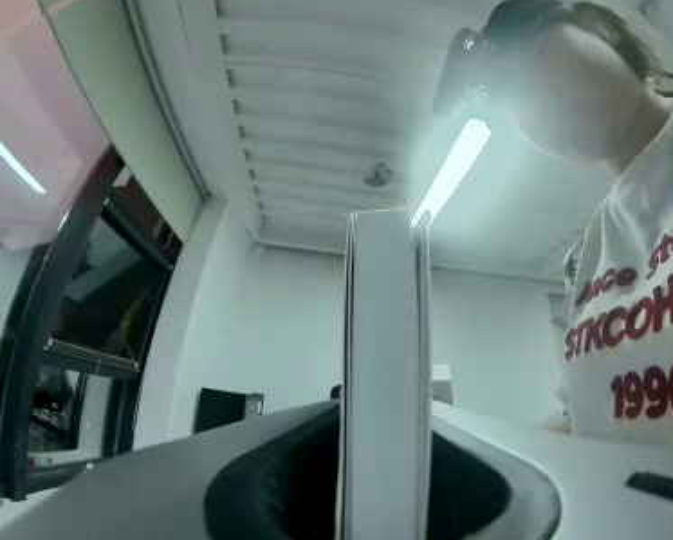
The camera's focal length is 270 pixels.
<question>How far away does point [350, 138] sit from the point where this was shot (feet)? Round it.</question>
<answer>7 feet</answer>
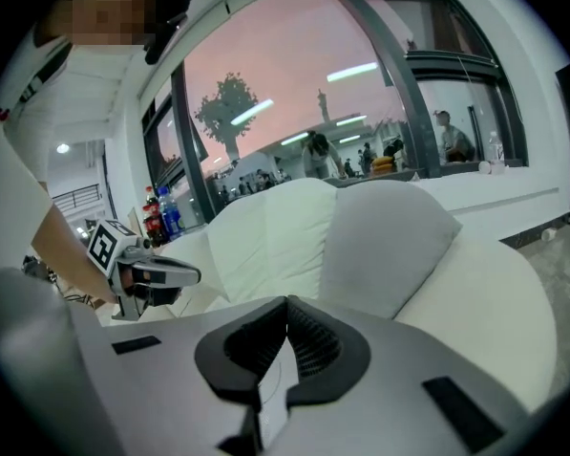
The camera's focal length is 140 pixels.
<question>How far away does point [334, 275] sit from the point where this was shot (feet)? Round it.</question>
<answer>1 foot</answer>
